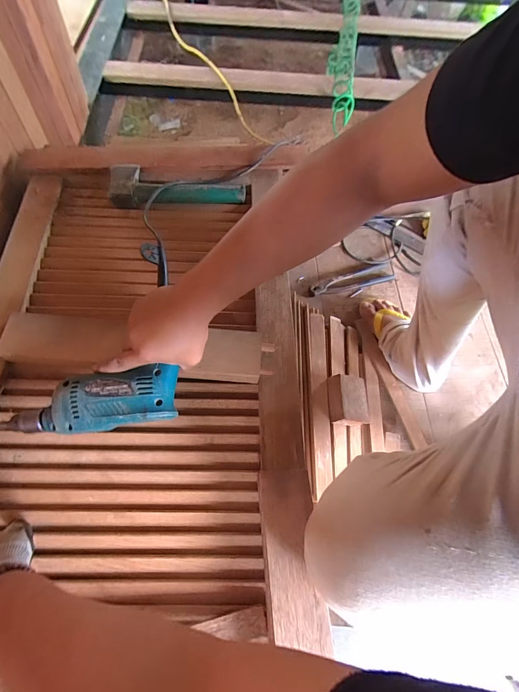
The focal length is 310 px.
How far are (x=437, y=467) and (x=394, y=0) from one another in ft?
9.003

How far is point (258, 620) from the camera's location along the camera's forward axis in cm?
34.5

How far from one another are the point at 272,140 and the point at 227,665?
281.1cm

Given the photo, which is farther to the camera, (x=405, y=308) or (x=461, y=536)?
(x=405, y=308)

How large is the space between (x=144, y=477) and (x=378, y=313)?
0.586m

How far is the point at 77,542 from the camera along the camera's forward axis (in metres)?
0.358

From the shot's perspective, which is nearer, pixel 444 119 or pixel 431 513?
pixel 444 119

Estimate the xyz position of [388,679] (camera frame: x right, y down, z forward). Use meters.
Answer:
(0.053, 0.141, 0.131)

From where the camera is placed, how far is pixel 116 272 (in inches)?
21.25

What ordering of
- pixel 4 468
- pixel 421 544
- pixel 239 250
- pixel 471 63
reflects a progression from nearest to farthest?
pixel 471 63 → pixel 421 544 → pixel 239 250 → pixel 4 468

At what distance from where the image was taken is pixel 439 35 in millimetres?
1731

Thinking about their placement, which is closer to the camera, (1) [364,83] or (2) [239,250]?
(2) [239,250]

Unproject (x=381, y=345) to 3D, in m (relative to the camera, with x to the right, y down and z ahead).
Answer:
(0.247, 0.003, 0.691)

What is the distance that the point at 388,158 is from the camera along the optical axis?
11.49 inches

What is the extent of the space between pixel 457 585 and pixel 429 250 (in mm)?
407

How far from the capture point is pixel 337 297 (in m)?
0.782

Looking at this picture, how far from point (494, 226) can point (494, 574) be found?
35.4cm

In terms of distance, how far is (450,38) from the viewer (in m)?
1.765

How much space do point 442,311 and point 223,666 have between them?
21.06 inches

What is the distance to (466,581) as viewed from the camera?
0.817 ft

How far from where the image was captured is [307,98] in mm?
1256

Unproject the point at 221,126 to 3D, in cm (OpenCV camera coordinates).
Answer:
(-31.5, -162.9, 243.1)

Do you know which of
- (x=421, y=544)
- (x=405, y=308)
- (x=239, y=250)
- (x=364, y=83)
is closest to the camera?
(x=421, y=544)
